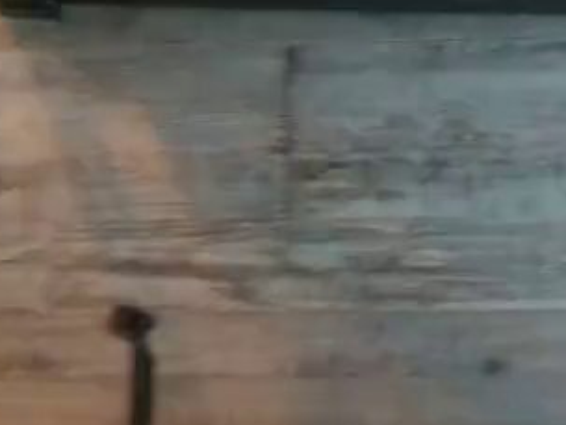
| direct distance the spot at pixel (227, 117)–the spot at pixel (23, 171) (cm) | 16.0 |
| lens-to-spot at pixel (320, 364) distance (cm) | 82.2 |
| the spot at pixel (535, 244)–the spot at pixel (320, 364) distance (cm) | 18.2 |
